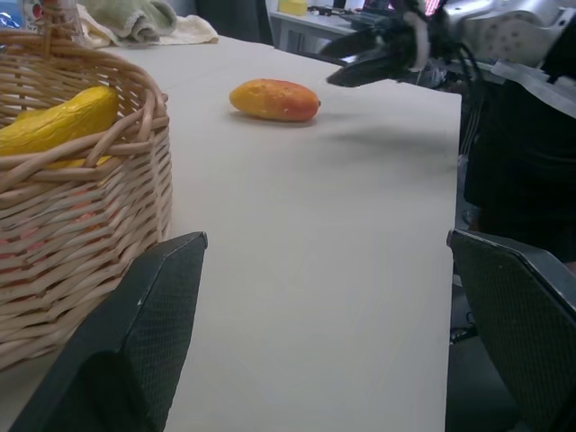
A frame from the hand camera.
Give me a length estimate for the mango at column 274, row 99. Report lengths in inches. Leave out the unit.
4.2
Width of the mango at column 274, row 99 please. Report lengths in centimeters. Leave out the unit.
4.4
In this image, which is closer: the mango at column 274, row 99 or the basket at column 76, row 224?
basket
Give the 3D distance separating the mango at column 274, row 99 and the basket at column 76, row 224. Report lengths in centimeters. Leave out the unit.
31.6
